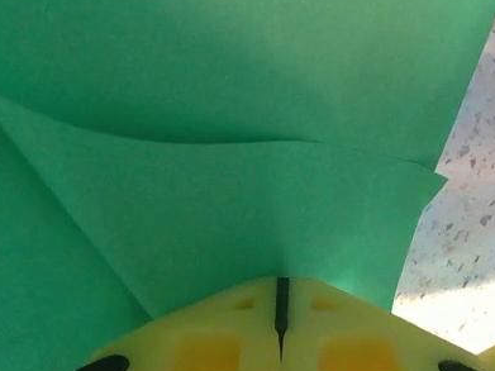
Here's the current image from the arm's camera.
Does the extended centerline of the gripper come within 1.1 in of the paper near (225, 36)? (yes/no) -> no
